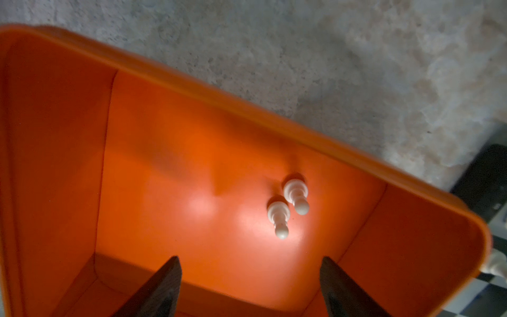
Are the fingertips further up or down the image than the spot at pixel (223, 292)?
up

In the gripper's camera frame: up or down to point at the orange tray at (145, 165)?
up

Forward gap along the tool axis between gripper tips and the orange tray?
~4.7 cm

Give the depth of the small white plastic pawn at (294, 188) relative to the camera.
~11.3 cm

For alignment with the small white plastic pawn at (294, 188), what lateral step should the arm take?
3.0 cm to the right

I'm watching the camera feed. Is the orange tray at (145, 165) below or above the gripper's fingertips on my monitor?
above

